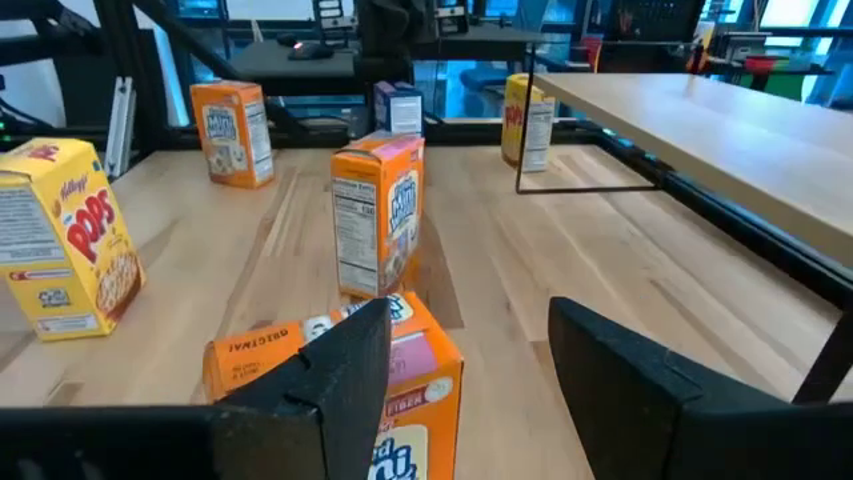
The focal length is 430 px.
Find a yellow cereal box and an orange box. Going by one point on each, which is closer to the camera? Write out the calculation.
Yellow cereal box: pixel (69, 260), depth ≈ 27.6 cm
Orange box: pixel (416, 439), depth ≈ 14.2 cm
Comparison: 14.2 < 27.6
Answer: orange box
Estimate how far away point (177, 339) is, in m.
0.310
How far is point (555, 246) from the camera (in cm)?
44.3
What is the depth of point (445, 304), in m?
0.354
